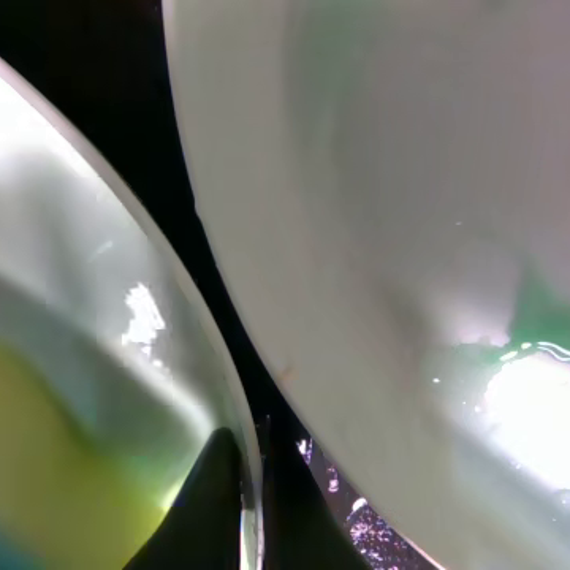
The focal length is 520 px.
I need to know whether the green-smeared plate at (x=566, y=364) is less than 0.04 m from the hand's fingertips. no
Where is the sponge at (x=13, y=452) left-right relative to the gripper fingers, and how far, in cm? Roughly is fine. 5 cm to the left
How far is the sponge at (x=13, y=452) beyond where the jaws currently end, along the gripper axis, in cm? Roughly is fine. about 1 cm
